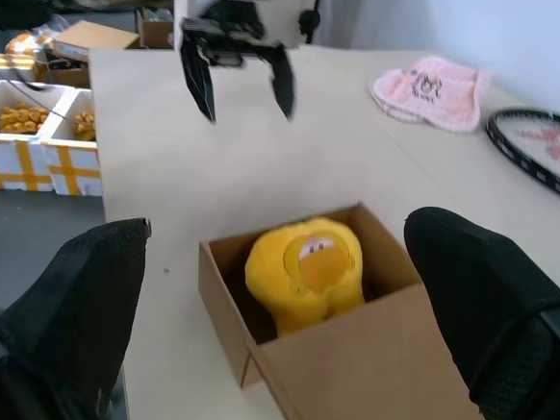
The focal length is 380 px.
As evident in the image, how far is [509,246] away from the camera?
0.074 meters

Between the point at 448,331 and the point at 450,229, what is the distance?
0.073 ft

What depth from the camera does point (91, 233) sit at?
3.12 inches

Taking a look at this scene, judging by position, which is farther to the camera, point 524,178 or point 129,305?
point 524,178

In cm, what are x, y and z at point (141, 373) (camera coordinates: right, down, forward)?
(-9.2, 10.8, 24.5)

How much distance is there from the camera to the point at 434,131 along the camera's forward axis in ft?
1.978

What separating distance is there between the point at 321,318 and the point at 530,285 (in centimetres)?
20.6

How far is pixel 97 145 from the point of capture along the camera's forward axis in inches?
16.60

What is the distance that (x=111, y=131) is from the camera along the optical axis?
1.456 feet

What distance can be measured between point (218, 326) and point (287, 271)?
6.2 centimetres

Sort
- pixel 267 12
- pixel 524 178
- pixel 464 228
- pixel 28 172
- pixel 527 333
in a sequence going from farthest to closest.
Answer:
pixel 28 172
pixel 524 178
pixel 267 12
pixel 464 228
pixel 527 333

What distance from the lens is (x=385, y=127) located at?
22.77 inches

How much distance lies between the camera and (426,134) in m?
0.588

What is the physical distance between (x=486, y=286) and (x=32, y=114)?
175.6 centimetres

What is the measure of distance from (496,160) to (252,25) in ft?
1.497

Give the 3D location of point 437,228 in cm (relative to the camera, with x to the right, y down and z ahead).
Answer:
(3.6, 0.4, 8.9)

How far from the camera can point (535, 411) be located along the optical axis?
0.063 m

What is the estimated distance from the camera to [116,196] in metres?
0.368

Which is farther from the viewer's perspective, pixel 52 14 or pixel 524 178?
pixel 524 178

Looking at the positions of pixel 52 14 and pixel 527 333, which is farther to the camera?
pixel 52 14

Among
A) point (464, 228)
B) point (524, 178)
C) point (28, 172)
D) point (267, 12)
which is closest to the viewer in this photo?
point (464, 228)

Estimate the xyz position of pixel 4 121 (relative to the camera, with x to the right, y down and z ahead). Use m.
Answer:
(-1.080, -0.347, 1.408)

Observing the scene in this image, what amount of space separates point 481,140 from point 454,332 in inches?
24.00
